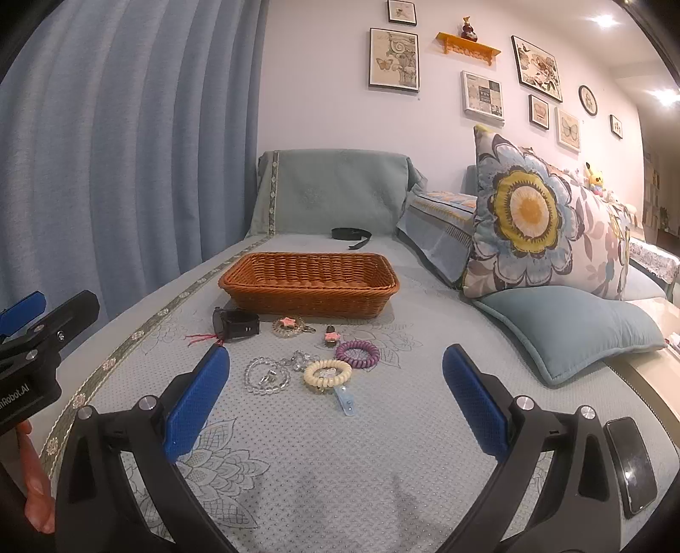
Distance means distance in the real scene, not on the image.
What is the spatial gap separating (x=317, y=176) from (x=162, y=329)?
3.569ft

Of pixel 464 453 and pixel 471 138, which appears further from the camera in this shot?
pixel 471 138

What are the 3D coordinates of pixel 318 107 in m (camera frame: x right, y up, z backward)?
(-0.115, 0.965, -1.279)

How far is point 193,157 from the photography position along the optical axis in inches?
29.22

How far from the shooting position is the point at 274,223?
1.274 meters

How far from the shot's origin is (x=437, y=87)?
47.38 inches

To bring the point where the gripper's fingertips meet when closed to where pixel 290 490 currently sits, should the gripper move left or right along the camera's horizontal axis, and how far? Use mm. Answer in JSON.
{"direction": "left", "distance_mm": 40}

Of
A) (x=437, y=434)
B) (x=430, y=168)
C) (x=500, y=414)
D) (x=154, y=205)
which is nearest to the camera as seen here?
(x=500, y=414)

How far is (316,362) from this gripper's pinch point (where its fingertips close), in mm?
194

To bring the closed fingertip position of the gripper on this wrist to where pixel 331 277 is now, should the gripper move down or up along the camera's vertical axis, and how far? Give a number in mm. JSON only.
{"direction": "up", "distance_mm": 35}

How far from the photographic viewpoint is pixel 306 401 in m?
0.252

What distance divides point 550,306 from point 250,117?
154.2 centimetres

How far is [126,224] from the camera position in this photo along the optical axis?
487mm

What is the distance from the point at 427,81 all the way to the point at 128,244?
167.9 centimetres

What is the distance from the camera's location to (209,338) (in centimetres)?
34.8

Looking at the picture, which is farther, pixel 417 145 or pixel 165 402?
pixel 417 145

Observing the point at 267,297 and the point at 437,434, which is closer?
the point at 437,434

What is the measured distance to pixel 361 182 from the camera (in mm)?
1251

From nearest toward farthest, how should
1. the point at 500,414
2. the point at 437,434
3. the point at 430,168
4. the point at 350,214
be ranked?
the point at 500,414 < the point at 437,434 < the point at 350,214 < the point at 430,168

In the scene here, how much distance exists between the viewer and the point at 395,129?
131.4cm

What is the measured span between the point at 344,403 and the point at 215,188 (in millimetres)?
955

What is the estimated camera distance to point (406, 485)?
0.158 metres

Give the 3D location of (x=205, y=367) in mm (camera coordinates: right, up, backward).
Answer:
(-50, -34, -85)

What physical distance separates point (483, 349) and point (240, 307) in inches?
15.75

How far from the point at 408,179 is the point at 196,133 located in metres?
1.044

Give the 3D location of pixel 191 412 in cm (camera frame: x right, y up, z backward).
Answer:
(-4.8, -4.5, -6.7)

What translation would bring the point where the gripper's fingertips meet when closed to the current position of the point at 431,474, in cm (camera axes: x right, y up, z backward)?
(7.8, -13.2, -3.6)
